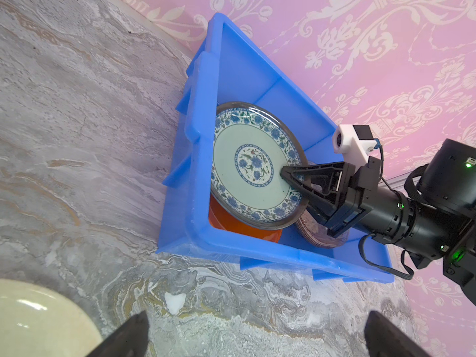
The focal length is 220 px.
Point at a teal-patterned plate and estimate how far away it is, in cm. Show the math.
Location: (255, 146)
Edges: (256, 227), (265, 110)
Apparent size = √((265 − 256)² + (227 − 110)²) = 117 px
Actual size ≈ 14.6 cm
Depth = focal length × actual size / apparent size = 220 × 14.6 / 117 = 27.5 cm
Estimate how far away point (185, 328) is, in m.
0.21
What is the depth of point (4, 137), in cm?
16.5
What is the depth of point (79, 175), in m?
0.19
